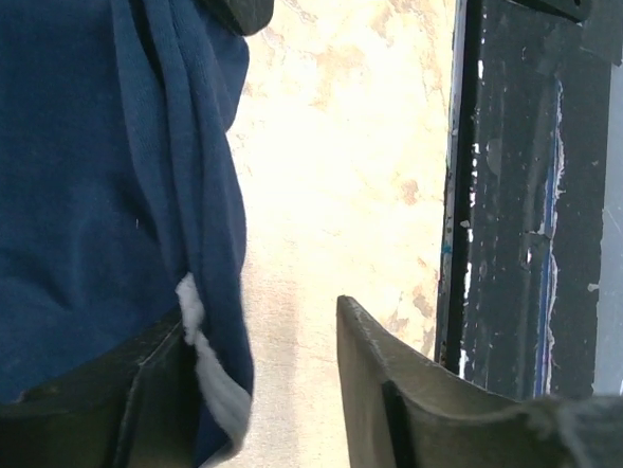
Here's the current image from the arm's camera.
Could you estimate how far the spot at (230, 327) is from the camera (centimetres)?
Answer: Approximately 11cm.
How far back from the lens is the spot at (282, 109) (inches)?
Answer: Approximately 8in.
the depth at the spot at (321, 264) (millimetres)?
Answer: Approximately 205mm.
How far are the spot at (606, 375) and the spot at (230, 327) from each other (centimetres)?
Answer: Approximately 29cm.
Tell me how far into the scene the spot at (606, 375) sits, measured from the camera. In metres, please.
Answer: Approximately 0.30m.
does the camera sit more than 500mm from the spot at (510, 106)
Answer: Nope.
